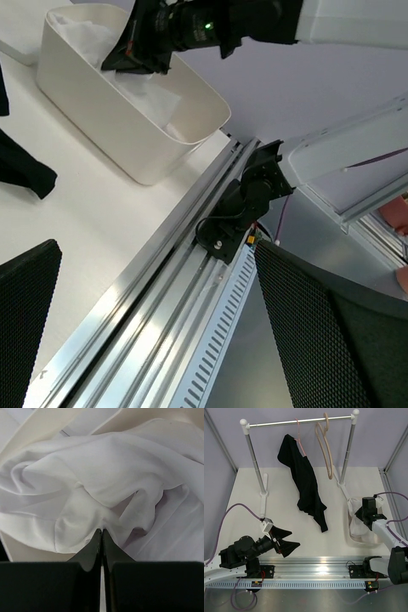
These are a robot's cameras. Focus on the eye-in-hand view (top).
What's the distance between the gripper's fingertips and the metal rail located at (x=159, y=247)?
Close to 13.3 in.
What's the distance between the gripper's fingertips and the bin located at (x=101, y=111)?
Close to 14.7 in.
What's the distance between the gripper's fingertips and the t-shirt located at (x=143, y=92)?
Close to 16.8 in.
